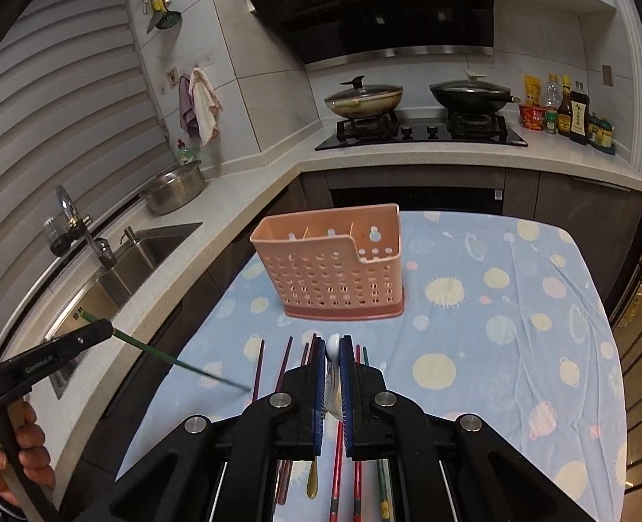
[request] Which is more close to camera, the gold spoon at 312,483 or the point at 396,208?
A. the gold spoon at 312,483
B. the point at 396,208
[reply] A
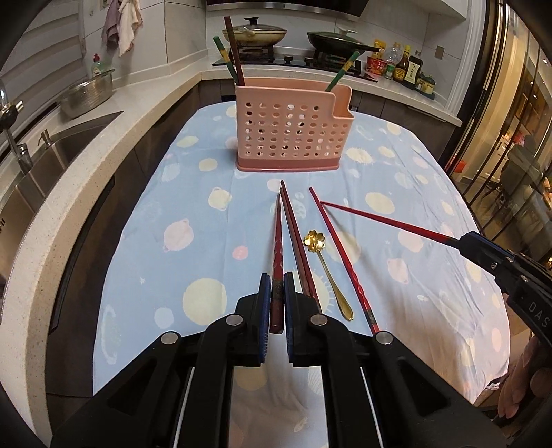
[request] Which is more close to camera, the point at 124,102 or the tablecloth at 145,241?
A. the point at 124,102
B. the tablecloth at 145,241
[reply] B
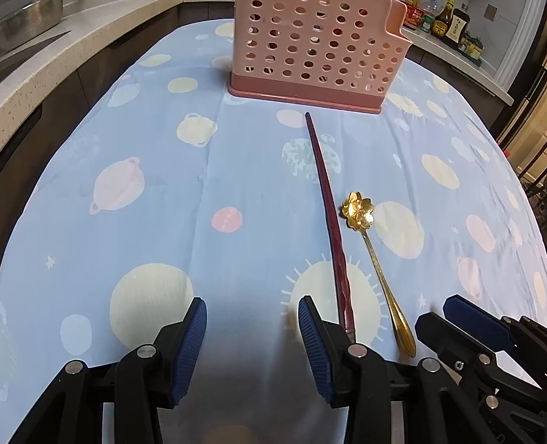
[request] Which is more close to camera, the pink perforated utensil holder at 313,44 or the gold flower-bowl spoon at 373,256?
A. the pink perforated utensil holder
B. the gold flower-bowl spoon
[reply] B
